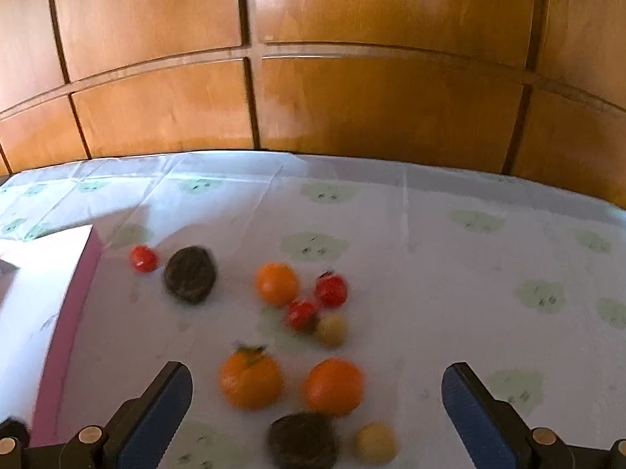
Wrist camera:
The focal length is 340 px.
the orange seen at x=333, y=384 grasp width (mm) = 38
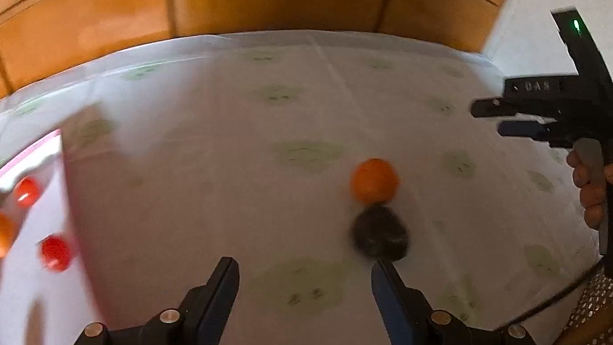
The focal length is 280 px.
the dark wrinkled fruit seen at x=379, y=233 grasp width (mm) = 45
